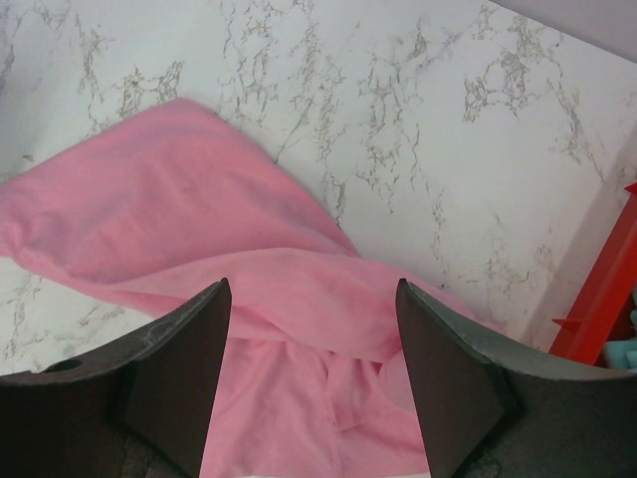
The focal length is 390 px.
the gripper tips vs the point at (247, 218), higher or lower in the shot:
Lower
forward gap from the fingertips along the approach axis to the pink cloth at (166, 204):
18.8 centimeters
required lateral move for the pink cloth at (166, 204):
Left
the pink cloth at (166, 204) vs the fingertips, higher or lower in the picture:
Higher
